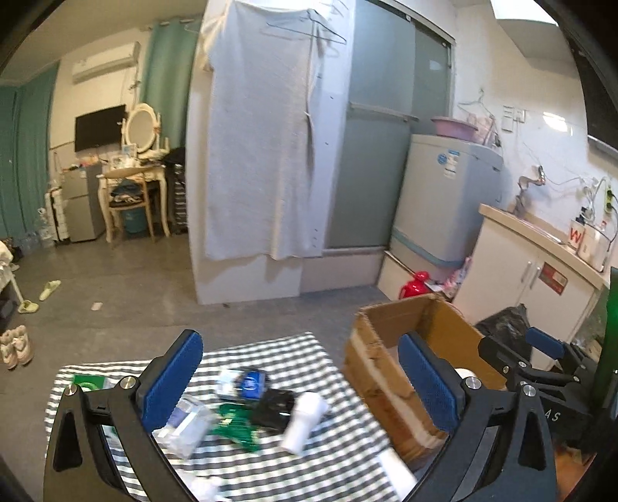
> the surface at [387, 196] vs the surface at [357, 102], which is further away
surface at [387, 196]
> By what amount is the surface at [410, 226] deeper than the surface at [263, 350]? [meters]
0.854
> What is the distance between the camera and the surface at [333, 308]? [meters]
1.409
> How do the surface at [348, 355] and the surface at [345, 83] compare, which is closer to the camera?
surface at [348, 355]
